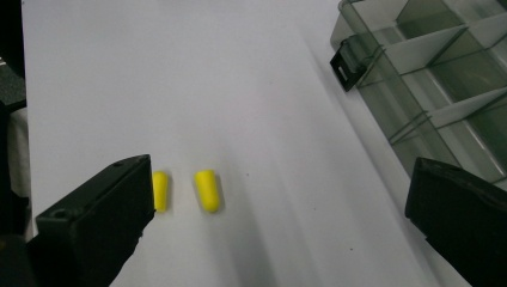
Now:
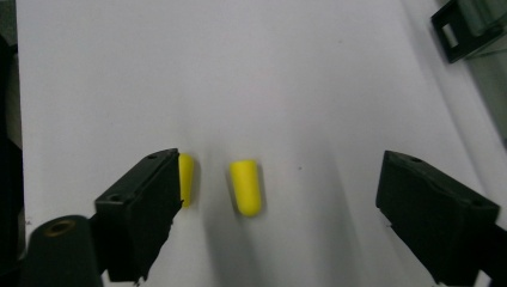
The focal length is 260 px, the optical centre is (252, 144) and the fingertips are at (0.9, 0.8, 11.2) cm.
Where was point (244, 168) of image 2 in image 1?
[204, 176]
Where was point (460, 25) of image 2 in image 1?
[345, 67]
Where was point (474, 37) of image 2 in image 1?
[353, 74]
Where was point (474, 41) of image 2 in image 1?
[354, 76]
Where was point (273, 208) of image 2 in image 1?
[230, 206]
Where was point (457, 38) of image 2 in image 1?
[346, 75]
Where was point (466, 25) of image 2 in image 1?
[347, 66]
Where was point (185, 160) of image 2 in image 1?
[160, 176]
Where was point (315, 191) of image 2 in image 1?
[260, 190]
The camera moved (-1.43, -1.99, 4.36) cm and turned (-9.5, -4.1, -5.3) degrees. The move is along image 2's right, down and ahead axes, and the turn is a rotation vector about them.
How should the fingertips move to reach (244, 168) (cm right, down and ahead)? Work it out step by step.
In image 1: (204, 176)
Lens distortion: small
Without the rotation = (204, 176) rotated by (9.5, 4.1, 5.3) degrees = (223, 129)
Shift in y = 129 - 168 = -39 px
Pixels from centre = 129 - 144 = -15 px
Depth = (focal length · move down - pixels from centre · move ahead) / shift = (260 · (-1.99) - (-15) · 4.36) / (-39) = (-517.4 - (-65.4)) / (-39) = -452 / (-39) = 11.6 cm
Right of the camera = (x - centre x) · depth / focal length = (244 - 252) · 11.6 / 260 = -0.4 cm
Down from the camera = (y - centre y) · depth / focal length = (168 - 144) · 11.6 / 260 = 1.1 cm
Offset = (right, down, depth) - fingertips = (-0.4, 1.1, 11.6) - (0.9, 0.8, 11.2) = (-1.3, 0.3, 0.4) cm
Between the fingers? yes
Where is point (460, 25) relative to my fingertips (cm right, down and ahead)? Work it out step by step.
In image 1: (345, 67)
Lens distortion: small
Without the rotation = (345, 67) rotated by (9.5, 4.1, 5.3) degrees = (383, 25)
Shift in x = 383 - 460 = -77 px
Pixels from centre = 383 - 252 = 131 px
Depth = (focal length · move right - pixels from centre · move ahead) / shift = (260 · (-1.43) - 131 · 4.36) / (-77) = (-371.8 - 571.16) / (-77) = -942.96 / (-77) = 12.2 cm
Right of the camera = (x - centre x) · depth / focal length = (460 - 252) · 12.2 / 260 = 9.8 cm
Down from the camera = (y - centre y) · depth / focal length = (25 - 144) · 12.2 / 260 = -5.6 cm
Offset = (right, down, depth) - fingertips = (9.8, -5.6, 12.2) - (0.9, 0.8, 11.2) = (8.9, -6.4, 1.0) cm
Between the fingers? no
